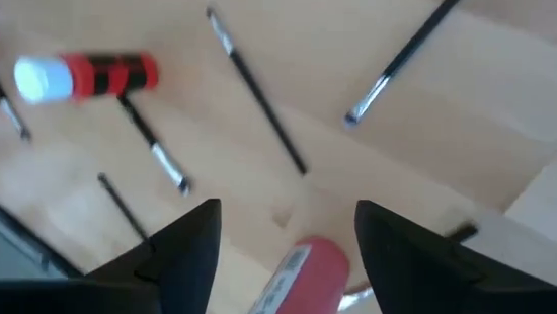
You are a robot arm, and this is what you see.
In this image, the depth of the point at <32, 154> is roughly 38.7 centimeters.
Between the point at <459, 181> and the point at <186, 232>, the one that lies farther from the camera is the point at <459, 181>.
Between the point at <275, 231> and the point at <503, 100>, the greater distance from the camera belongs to the point at <275, 231>.
